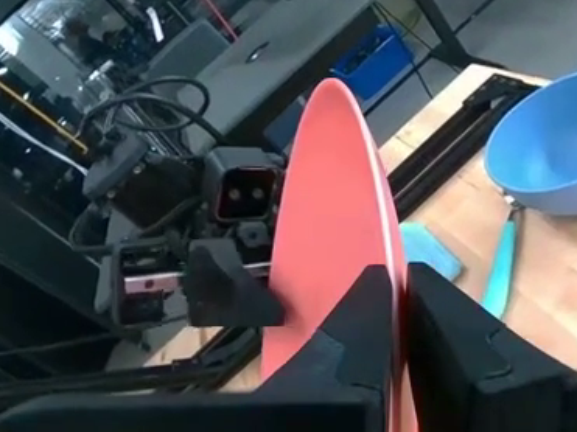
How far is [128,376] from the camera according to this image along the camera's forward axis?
612mm

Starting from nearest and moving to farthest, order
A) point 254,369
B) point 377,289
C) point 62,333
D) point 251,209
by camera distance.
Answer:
point 377,289 → point 251,209 → point 254,369 → point 62,333

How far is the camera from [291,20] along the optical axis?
1.120 meters

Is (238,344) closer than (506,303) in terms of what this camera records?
No

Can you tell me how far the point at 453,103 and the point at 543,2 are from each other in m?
2.295

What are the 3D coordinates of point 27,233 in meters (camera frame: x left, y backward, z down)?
(1.358, -2.815, 0.091)

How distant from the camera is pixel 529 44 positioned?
230.1 centimetres

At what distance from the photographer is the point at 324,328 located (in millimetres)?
75

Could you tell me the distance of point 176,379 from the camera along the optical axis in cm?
62.1

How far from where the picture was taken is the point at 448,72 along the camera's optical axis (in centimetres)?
265.8

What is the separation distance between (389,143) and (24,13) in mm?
2872

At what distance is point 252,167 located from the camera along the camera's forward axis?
37.6 centimetres

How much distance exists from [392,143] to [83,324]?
2500 mm

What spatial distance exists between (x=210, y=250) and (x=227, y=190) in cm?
7.4

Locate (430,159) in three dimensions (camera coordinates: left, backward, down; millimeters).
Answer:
(-184, -636, -73)

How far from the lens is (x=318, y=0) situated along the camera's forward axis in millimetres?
1088

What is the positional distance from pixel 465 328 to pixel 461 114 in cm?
63.1

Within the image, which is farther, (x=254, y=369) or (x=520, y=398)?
(x=254, y=369)

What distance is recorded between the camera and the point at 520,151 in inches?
18.92

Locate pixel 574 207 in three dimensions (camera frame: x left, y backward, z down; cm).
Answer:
(-24.0, -39.9, -0.7)

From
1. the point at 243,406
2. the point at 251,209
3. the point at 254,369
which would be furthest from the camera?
the point at 254,369

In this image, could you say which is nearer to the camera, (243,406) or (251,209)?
(243,406)

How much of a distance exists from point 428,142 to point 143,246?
0.442 meters
